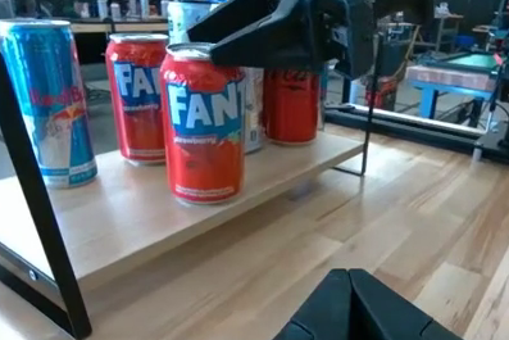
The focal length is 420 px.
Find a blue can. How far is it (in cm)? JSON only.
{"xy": [36, 45], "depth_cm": 31.5}
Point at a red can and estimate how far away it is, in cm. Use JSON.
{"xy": [290, 85], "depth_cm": 46.4}
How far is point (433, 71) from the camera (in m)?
1.730
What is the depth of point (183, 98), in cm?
31.6
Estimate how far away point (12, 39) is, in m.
0.313
